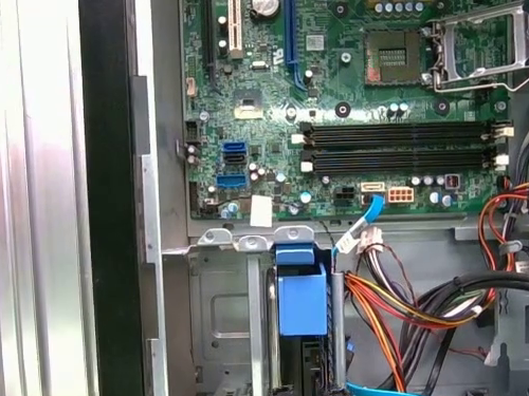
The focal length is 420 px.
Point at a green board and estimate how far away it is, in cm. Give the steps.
Position in the image: (334, 42)
Opposite edges: (185, 109), (505, 109)
Apparent span = 505 - 185 = 320 px
True span ≈ 24.3 cm
Depth = focal length × true span / apparent span = 420 × 24.3 / 320 = 31.9 cm
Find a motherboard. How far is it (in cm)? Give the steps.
Position in the image: (317, 113)
Opposite edges: (184, 111), (507, 111)
Apparent span = 507 - 184 = 323 px
True span ≈ 24.6 cm
Depth = focal length × true span / apparent span = 420 × 24.6 / 323 = 32.0 cm
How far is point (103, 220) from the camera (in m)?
0.168
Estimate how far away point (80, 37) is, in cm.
16.4
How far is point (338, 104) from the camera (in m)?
0.318
